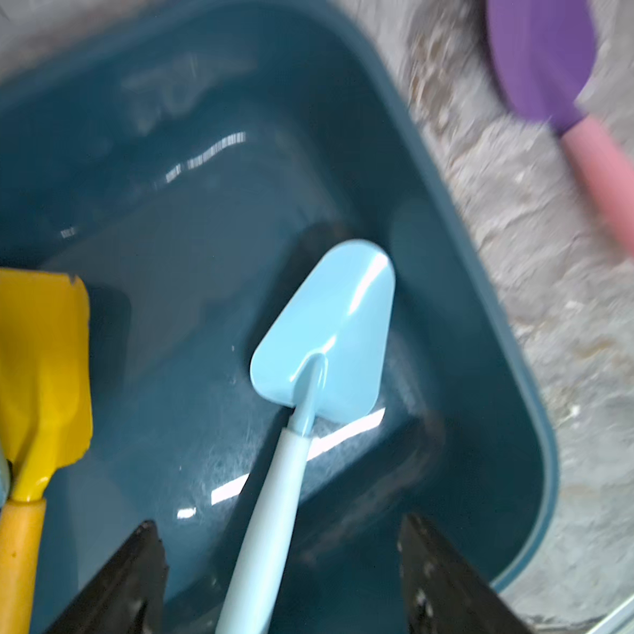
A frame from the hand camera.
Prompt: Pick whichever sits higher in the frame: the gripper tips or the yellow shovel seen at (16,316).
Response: the yellow shovel seen at (16,316)

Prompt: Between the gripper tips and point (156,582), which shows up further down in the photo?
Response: point (156,582)

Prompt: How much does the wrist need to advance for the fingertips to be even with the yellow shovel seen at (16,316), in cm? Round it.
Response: 7

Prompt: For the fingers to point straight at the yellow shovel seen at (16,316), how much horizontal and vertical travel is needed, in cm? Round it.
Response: 11 to the left / 2 up

